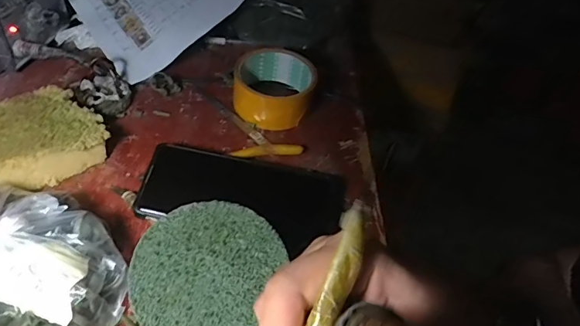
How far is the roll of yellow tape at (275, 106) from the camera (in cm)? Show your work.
Edges: (232, 85), (316, 85)
Actual size ≈ 9.2 cm
Size in the image = 316 − 232 = 84 px
Focal length ≈ 440 px
Depth = focal length × actual size / size in the image = 440 × 9.2 / 84 = 48.2 cm
